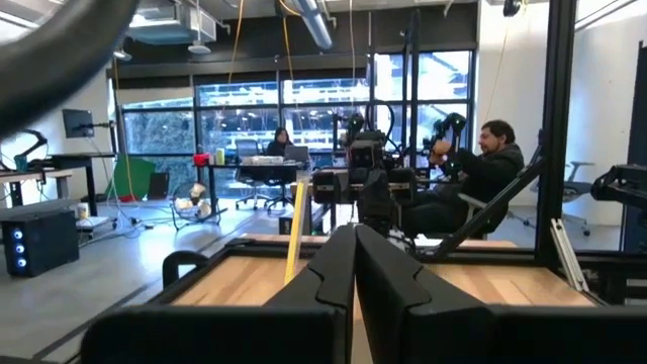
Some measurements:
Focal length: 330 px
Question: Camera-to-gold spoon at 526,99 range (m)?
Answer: Not in the image

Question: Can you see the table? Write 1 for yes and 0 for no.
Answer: 1

